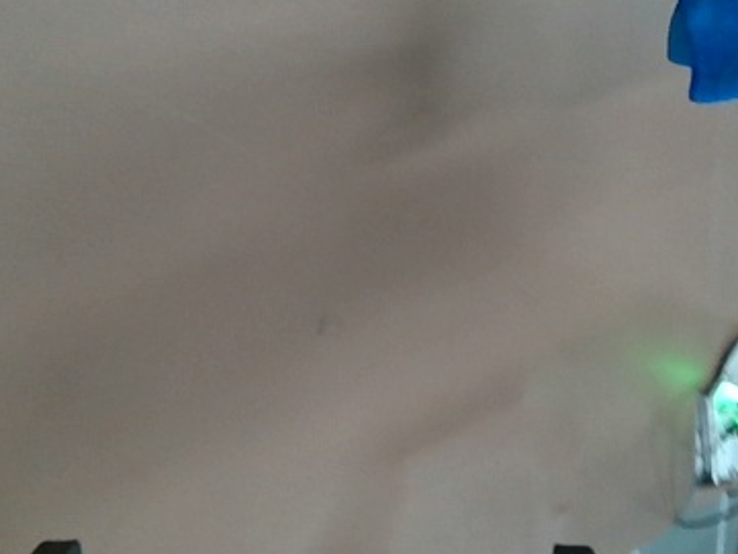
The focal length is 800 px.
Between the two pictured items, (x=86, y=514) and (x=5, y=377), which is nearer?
(x=5, y=377)

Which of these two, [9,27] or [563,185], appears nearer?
[9,27]

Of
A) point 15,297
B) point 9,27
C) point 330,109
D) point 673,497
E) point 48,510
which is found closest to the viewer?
point 9,27

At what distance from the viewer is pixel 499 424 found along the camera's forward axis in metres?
0.86

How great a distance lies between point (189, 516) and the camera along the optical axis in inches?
26.05

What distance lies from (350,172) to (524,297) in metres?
0.26

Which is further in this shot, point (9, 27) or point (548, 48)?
point (548, 48)

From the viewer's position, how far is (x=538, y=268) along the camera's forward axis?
2.734 feet

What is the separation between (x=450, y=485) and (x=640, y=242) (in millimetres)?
358

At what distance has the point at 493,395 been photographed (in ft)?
2.75

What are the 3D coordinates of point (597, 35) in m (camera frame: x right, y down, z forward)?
(0.231, -0.243, 0.804)

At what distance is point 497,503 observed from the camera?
0.88 metres

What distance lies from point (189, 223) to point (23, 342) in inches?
5.74

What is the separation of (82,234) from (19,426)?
0.15 m

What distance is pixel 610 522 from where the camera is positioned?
3.340 ft

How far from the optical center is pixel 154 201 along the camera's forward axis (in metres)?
0.58

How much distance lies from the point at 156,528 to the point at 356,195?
1.065 feet

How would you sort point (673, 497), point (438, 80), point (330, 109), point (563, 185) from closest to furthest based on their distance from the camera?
1. point (330, 109)
2. point (438, 80)
3. point (563, 185)
4. point (673, 497)

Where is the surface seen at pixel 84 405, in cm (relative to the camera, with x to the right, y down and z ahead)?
(-21.3, 9.7, 58.9)

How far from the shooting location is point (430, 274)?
2.463 feet

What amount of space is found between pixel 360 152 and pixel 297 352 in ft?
0.59

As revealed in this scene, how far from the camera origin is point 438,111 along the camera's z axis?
2.340ft

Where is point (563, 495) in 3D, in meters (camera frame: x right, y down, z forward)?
(0.234, 0.264, 0.951)
